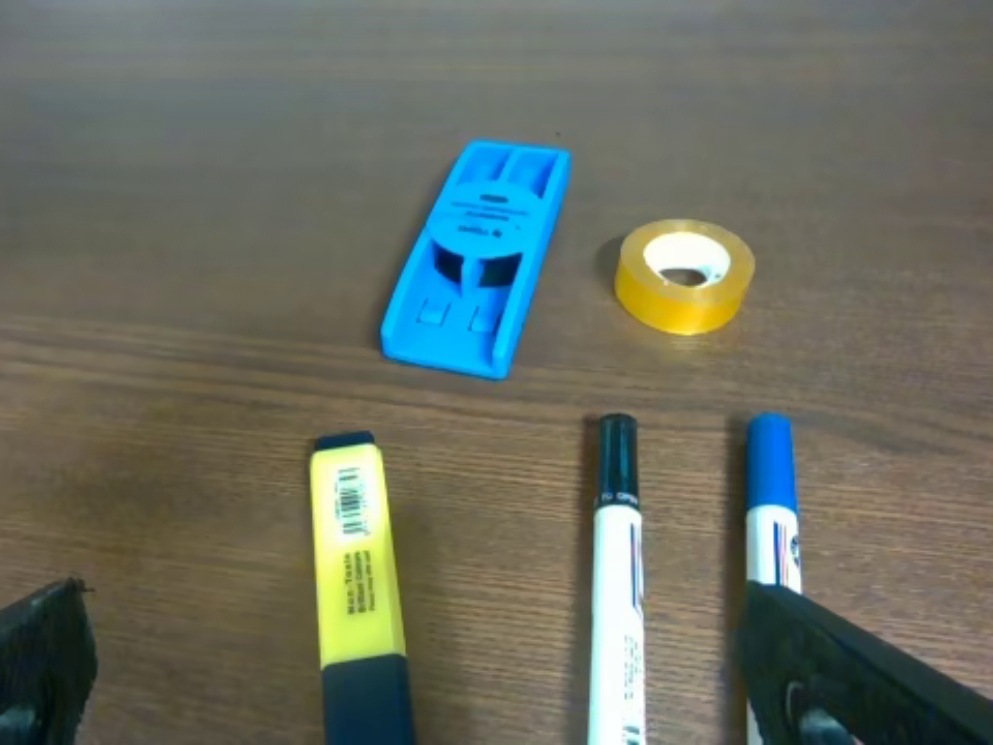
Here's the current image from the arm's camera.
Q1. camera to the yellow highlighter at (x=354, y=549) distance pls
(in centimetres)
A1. 21.3 cm

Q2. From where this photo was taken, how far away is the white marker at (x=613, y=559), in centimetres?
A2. 20.8 cm

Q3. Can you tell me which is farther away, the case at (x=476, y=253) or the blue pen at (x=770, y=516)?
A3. the case

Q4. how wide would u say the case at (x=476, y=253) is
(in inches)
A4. 2.2 in

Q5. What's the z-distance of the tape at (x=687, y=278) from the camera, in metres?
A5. 0.304 m

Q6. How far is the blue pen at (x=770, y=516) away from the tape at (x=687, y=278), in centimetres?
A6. 12.7 cm

